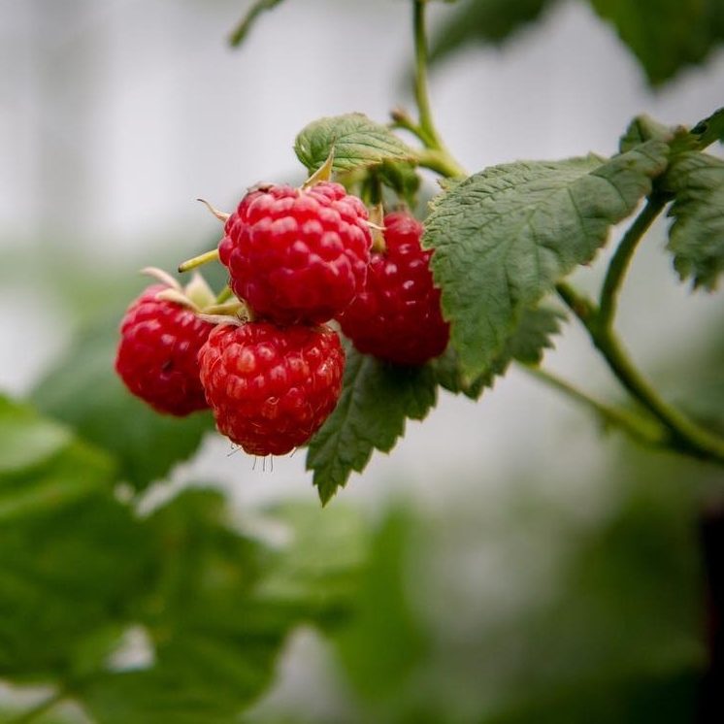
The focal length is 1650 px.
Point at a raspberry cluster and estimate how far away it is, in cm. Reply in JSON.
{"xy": [284, 317], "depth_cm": 21.7}
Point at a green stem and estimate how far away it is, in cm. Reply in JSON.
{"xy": [603, 410], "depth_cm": 29.3}
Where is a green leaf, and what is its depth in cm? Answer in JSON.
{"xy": [524, 238], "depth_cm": 21.2}
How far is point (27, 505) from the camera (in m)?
0.282
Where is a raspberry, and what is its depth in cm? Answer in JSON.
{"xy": [399, 301], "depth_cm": 22.7}
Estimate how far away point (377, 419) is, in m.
0.231
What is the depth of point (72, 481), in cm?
28.6
